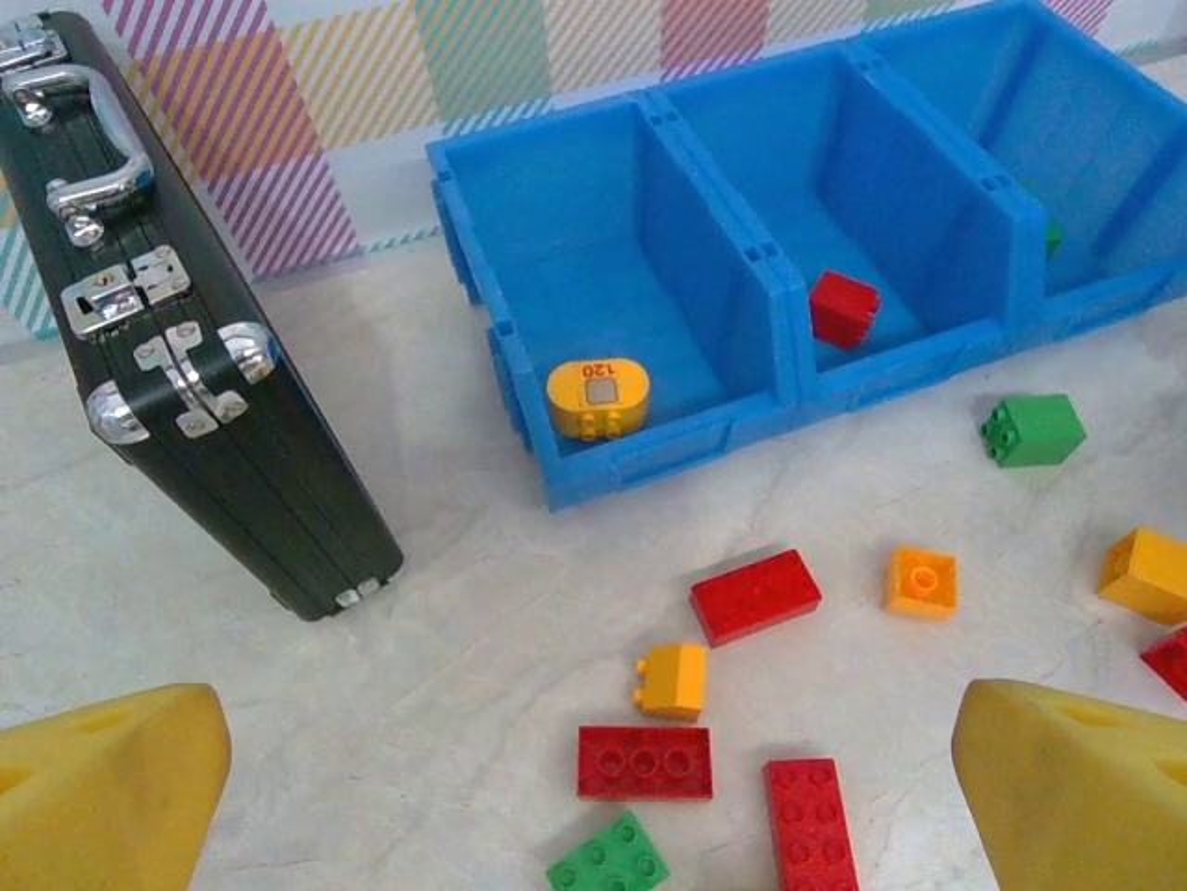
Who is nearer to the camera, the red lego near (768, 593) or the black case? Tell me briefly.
The black case is closer.

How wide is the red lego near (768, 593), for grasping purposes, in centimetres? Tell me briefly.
About 3.3 cm.

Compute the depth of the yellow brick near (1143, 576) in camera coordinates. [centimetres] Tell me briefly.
Estimated at 37.4 cm.

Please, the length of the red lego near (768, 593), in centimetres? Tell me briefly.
Maybe 6.6 cm.

